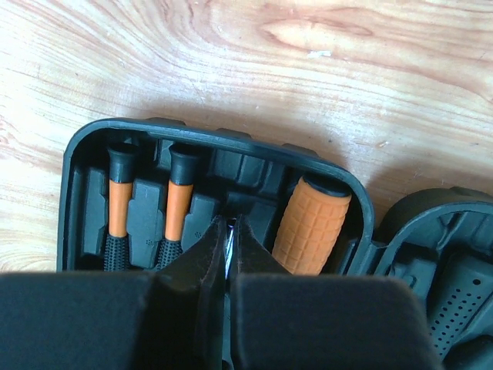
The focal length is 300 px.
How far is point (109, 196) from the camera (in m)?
0.15
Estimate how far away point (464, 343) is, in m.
0.16
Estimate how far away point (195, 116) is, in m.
0.15
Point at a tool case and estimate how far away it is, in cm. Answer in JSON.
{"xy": [432, 240], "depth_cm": 14.9}
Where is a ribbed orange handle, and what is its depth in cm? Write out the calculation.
Pixel: (313, 216)
Opposite edges: (282, 219), (335, 239)
Size in pixels = √((335 − 282)² + (239 − 219)²) = 57 px
Actual size ≈ 2.6 cm
Distance from the camera = focal length × actual size ÷ size in pixels = 300 × 2.6 ÷ 57 = 13.7 cm
